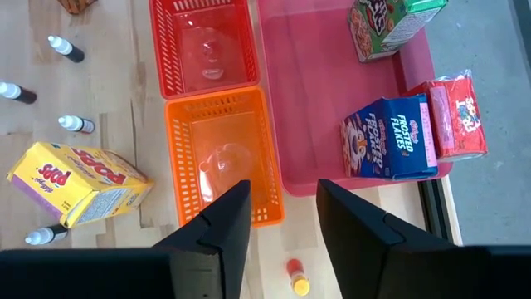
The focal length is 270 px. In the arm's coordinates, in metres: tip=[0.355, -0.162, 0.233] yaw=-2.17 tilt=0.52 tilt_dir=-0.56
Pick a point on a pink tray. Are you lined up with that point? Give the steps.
Pink tray: pixel (307, 100)
Where the gripper would land: (278, 193)
Gap right in the picture ≈ 0.040 m
Gap up in the picture ≈ 0.122 m
Picture right, in the arm's axes = (cos(yaw), sin(yaw)) = (cos(-2.17), sin(-2.17)) = (-0.564, -0.826)
Picture up, in the arm's axes = (-sin(yaw), cos(yaw)) = (0.826, -0.564)
Move = gap right × picture right + gap up × picture up = 0.040 × (-0.564, -0.826) + 0.122 × (0.826, -0.564) = (0.078, -0.102) m
Goal = tip + move = (0.355, -0.162) + (0.078, -0.102) = (0.433, -0.264) m
Distance to move = √(0.078² + (-0.102)²) = 0.128 m
Lined up (within 0.02 m)? 0.128 ≥ 0.02, so no
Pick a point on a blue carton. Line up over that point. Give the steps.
Blue carton: pixel (390, 137)
Where the gripper would land: (278, 193)
Gap right in the picture ≈ 0.092 m
Gap up in the picture ≈ 0.046 m
Picture right, in the arm's axes = (cos(yaw), sin(yaw)) = (cos(-2.17), sin(-2.17)) = (-0.564, -0.826)
Picture up, in the arm's axes = (-sin(yaw), cos(yaw)) = (0.826, -0.564)
Move = gap right × picture right + gap up × picture up = 0.092 × (-0.564, -0.826) + 0.046 × (0.826, -0.564) = (-0.014, -0.102) m
Goal = tip + move = (0.355, -0.162) + (-0.014, -0.102) = (0.341, -0.264) m
Distance to move = √((-0.014)² + (-0.102)²) = 0.103 m
Lined up before the move (within 0.02 m)? 0.103 ≥ 0.02, so no
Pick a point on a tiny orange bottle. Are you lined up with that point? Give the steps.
Tiny orange bottle: pixel (294, 278)
Where the gripper would land: (278, 193)
Gap right in the picture ≈ 0.017 m
Gap up in the picture ≈ -0.089 m
Picture right, in the arm's axes = (cos(yaw), sin(yaw)) = (cos(-2.17), sin(-2.17)) = (-0.564, -0.826)
Picture up, in the arm's axes = (-sin(yaw), cos(yaw)) = (0.826, -0.564)
Move = gap right × picture right + gap up × picture up = 0.017 × (-0.564, -0.826) + (-0.089) × (0.826, -0.564) = (-0.083, 0.036) m
Goal = tip + move = (0.355, -0.162) + (-0.083, 0.036) = (0.272, -0.126) m
Distance to move = √((-0.083)² + 0.036²) = 0.090 m
Lined up (within 0.02 m)? 0.090 ≥ 0.02, so no
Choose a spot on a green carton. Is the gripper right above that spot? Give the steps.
Green carton: pixel (390, 26)
Where the gripper would land: (278, 193)
Gap right in the picture ≈ 0.115 m
Gap up in the picture ≈ 0.170 m
Picture right, in the arm's axes = (cos(yaw), sin(yaw)) = (cos(-2.17), sin(-2.17)) = (-0.564, -0.826)
Picture up, in the arm's axes = (-sin(yaw), cos(yaw)) = (0.826, -0.564)
Move = gap right × picture right + gap up × picture up = 0.115 × (-0.564, -0.826) + 0.170 × (0.826, -0.564) = (0.076, -0.191) m
Goal = tip + move = (0.355, -0.162) + (0.076, -0.191) = (0.431, -0.353) m
Distance to move = √(0.076² + (-0.191)²) = 0.206 m
Lined up (within 0.02 m)? 0.206 ≥ 0.02, so no
